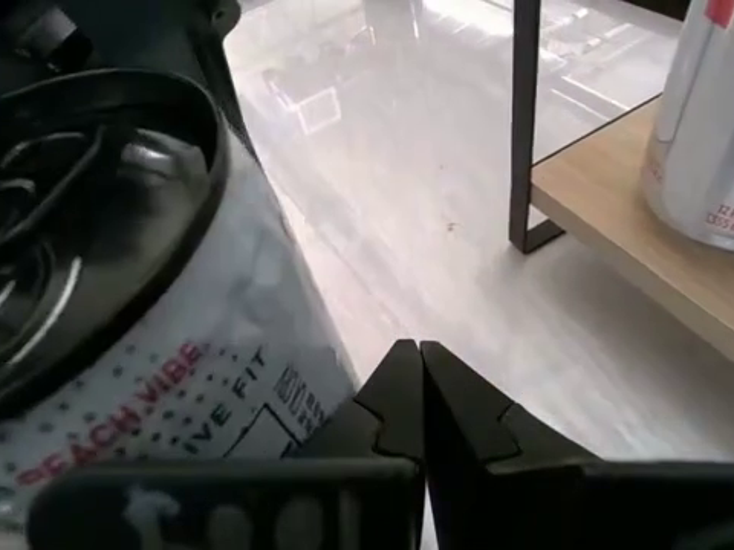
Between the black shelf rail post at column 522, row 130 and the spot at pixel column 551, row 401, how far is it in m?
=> roughly 0.10 m
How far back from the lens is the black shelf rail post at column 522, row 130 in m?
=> roughly 0.19 m
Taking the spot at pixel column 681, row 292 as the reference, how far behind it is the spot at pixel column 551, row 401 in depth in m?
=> roughly 0.03 m
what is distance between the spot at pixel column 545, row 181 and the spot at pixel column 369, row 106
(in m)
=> roughly 0.18 m
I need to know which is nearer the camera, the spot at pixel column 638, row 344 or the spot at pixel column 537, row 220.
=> the spot at pixel column 638, row 344
